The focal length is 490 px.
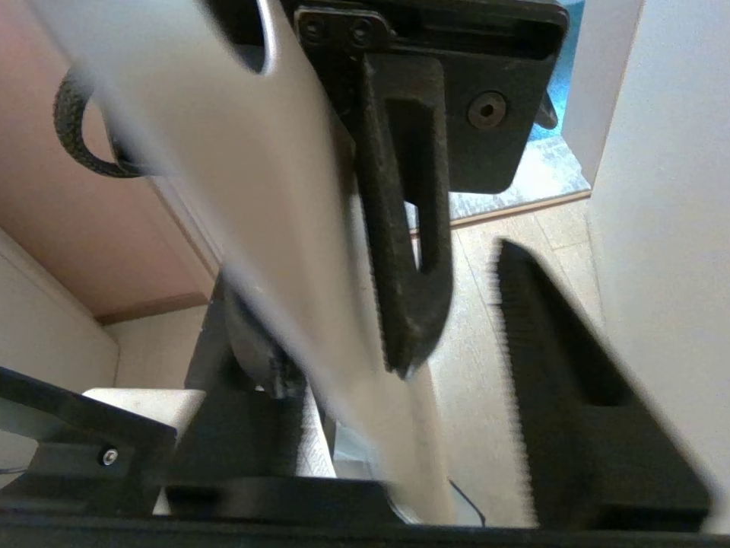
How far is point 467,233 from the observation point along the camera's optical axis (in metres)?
1.24

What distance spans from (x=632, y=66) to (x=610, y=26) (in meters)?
0.20

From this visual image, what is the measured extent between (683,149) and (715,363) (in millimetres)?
281

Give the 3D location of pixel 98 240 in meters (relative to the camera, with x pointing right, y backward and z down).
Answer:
(-0.556, -1.016, -0.070)

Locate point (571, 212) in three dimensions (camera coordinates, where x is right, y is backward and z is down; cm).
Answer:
(51.9, -122.4, -15.3)

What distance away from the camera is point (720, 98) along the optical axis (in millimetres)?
548

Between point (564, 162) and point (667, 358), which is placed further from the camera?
point (564, 162)

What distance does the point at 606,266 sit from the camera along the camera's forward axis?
101.6cm

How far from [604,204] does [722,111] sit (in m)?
0.49

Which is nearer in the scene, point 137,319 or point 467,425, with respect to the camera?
point 467,425

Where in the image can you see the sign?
(240,174)

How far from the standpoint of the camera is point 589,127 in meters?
1.17

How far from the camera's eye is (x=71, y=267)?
3.458ft

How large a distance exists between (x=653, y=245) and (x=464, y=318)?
1.436ft

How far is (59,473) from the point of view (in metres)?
0.18

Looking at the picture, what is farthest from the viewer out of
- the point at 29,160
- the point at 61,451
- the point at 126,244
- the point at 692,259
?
the point at 126,244

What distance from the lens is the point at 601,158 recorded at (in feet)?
3.42

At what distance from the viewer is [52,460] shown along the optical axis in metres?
0.18
